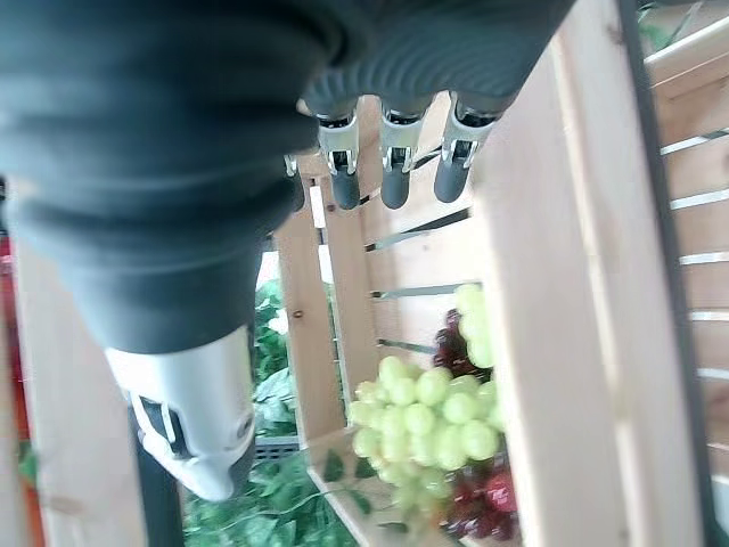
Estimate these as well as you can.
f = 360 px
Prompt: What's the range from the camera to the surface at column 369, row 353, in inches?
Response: 19.6in or so.

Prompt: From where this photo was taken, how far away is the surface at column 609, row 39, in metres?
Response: The surface at column 609, row 39 sits about 0.124m away.

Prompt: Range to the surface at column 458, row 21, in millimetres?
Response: Estimated at 60mm.

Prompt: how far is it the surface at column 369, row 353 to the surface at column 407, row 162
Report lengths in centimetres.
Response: My estimate is 36.3cm.

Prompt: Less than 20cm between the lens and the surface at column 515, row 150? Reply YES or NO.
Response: YES

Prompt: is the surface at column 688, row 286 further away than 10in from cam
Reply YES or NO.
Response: NO

